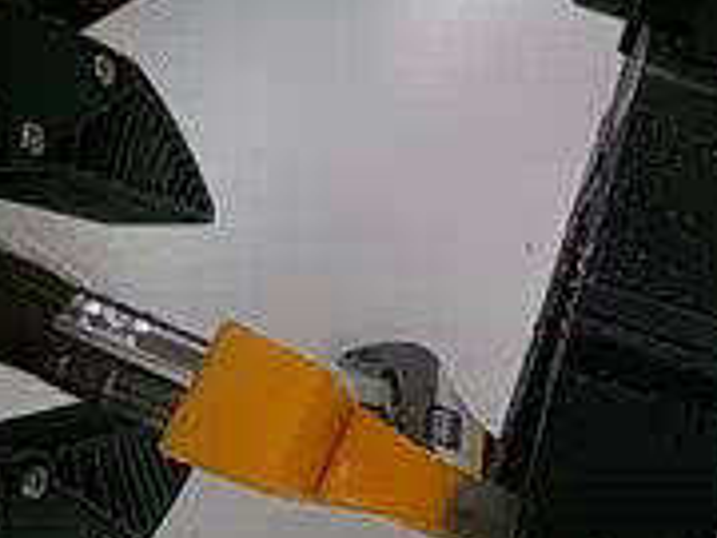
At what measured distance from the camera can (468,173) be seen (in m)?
0.431

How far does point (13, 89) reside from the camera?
134 mm

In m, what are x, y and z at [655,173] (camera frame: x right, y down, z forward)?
(0.044, -0.014, 0.124)

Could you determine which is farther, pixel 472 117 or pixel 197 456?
pixel 472 117

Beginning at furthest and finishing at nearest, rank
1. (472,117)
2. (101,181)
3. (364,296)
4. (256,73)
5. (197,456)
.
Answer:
(472,117) > (256,73) > (364,296) > (101,181) > (197,456)

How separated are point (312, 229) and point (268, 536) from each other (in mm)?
134

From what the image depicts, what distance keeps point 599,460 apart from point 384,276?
0.869ft

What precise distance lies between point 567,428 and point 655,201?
1.41 inches

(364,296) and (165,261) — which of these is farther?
(364,296)

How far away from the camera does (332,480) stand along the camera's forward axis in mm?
118

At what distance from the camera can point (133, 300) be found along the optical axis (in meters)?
0.326

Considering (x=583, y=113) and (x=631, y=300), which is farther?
(x=583, y=113)

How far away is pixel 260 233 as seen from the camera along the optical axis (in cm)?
36.4

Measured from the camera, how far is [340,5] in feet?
1.524

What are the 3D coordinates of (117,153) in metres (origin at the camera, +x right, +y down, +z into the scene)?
(-0.039, -0.019, 0.153)

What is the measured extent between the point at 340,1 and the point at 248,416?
397mm

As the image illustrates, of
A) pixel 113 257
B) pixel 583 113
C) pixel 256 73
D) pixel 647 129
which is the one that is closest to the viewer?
pixel 647 129

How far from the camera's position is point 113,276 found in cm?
33.0

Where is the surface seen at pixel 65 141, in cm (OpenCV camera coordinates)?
(-4.5, -2.0, 14.5)

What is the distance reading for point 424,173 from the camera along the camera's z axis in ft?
1.376

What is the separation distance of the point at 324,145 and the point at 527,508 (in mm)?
306

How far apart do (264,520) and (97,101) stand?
18.8cm

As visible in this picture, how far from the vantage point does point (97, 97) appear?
0.147m
